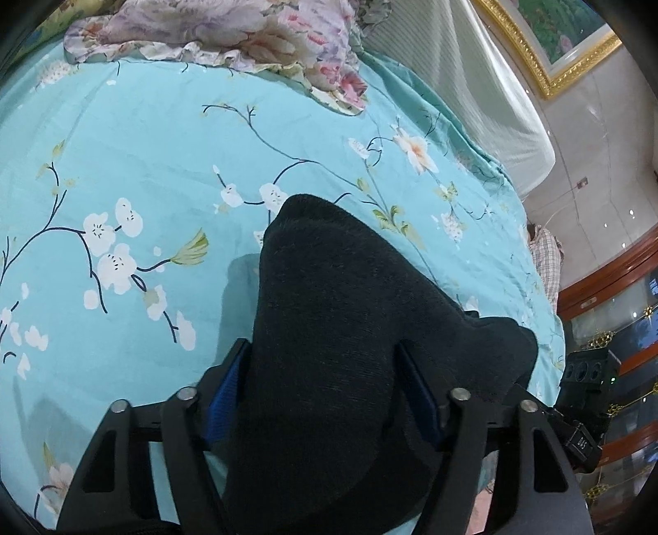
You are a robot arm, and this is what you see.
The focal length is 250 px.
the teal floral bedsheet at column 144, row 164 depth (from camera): 13.1 centimetres
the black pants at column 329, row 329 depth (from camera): 9.7 centimetres
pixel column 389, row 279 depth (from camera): 11.6 centimetres
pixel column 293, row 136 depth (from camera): 22.4 centimetres
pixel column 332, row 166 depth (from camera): 23.7 centimetres
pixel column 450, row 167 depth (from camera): 44.7 centimetres
